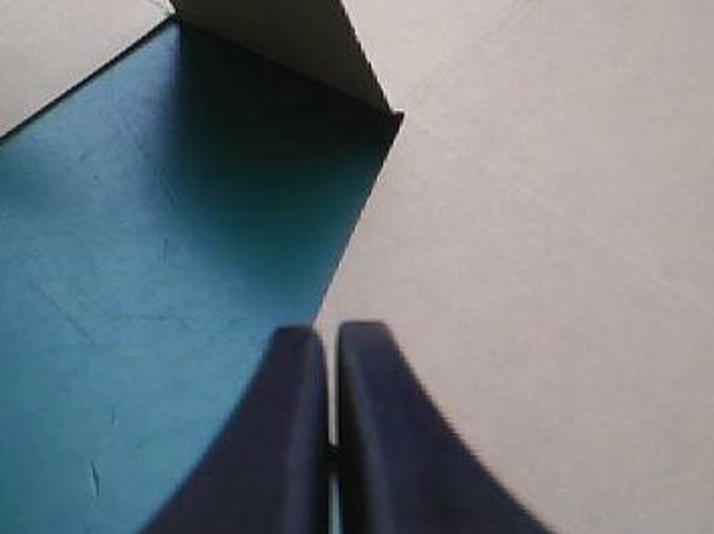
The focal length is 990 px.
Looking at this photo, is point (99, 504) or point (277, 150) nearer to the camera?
point (99, 504)

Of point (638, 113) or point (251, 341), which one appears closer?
point (251, 341)

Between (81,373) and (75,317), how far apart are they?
18 mm

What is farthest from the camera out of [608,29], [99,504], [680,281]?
[608,29]

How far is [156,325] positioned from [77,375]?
2.5 cm

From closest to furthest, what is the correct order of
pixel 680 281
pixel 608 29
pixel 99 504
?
pixel 99 504, pixel 680 281, pixel 608 29

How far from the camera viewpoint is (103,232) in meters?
0.300

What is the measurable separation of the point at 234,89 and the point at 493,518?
27.5 cm

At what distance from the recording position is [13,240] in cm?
29.7

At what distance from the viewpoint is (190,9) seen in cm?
34.5

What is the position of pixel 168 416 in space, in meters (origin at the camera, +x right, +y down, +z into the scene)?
(-0.050, 0.039, 0.268)

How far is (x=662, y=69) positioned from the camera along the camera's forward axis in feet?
1.167

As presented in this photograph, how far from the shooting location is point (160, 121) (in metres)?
0.327

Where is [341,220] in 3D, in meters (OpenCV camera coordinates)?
(-0.005, -0.014, 0.308)

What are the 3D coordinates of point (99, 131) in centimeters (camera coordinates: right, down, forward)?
(-8.5, -4.4, 32.3)

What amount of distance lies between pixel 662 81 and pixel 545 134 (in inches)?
2.07

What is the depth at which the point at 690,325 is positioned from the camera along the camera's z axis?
11.60 inches

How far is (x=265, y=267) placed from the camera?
297 mm

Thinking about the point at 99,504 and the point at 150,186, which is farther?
the point at 150,186

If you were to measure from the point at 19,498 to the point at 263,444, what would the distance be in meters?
0.184

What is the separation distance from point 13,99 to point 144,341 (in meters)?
0.107

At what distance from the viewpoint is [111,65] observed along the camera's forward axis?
0.343 m

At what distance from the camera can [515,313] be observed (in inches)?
11.54
